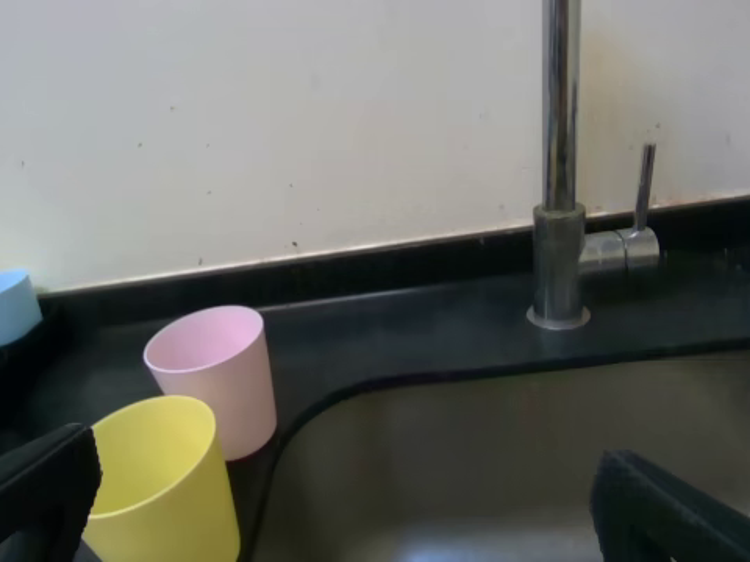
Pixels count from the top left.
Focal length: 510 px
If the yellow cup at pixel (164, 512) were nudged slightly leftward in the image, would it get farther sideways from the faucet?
Yes.
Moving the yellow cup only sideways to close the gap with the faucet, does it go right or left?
Right.
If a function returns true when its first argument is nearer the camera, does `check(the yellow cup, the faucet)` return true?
Yes.
